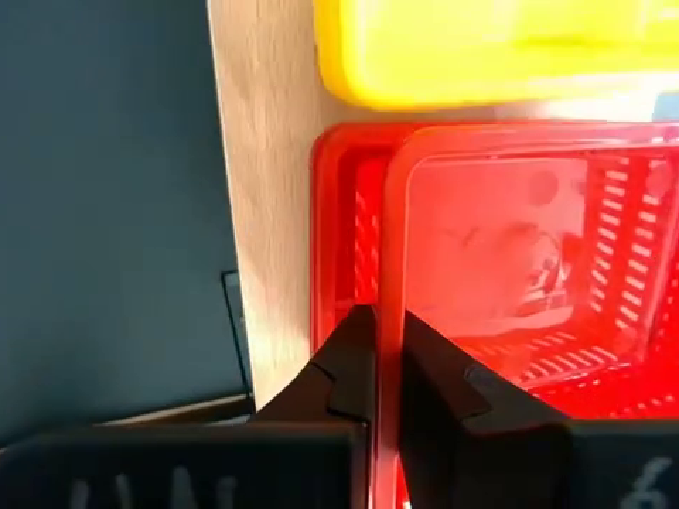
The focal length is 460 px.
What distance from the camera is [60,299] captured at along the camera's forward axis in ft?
0.98

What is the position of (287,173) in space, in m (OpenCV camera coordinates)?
(-0.019, -0.029, 0.168)

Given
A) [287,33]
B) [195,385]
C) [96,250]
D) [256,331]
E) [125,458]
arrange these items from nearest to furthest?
[125,458] < [287,33] < [256,331] < [96,250] < [195,385]

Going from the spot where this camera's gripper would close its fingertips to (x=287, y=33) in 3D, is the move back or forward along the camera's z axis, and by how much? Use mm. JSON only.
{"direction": "forward", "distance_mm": 43}

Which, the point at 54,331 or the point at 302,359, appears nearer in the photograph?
the point at 302,359

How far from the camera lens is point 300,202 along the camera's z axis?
6.83 inches

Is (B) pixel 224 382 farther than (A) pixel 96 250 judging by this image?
Yes

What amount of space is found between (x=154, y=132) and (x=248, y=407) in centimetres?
21.1

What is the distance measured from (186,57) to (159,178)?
7.5 centimetres

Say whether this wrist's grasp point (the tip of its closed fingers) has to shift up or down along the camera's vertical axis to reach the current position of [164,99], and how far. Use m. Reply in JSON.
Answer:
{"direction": "up", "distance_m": 0.112}

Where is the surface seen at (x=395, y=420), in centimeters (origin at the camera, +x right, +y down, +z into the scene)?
(1.0, 3.1, 8.6)

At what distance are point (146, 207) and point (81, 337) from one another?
10.1cm

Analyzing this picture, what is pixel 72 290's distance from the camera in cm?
30.0

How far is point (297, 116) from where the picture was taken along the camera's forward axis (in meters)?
0.16

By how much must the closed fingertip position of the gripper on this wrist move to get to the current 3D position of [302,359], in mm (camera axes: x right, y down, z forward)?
(-28, 26, 89)

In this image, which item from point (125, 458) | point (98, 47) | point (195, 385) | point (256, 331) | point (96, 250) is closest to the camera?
point (125, 458)

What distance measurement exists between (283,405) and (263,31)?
0.13 meters

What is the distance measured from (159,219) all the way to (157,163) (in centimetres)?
3.7

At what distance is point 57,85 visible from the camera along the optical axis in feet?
0.85

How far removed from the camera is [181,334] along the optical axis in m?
0.33

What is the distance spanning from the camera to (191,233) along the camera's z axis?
0.31 meters

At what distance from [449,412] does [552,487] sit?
0.079 feet

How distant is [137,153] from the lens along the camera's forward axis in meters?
0.28

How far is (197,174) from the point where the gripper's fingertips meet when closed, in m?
0.23

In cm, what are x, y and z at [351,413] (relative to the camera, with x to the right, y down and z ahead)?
(0.2, 2.1, 6.1)

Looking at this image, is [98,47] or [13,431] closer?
[98,47]

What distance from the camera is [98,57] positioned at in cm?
26.1
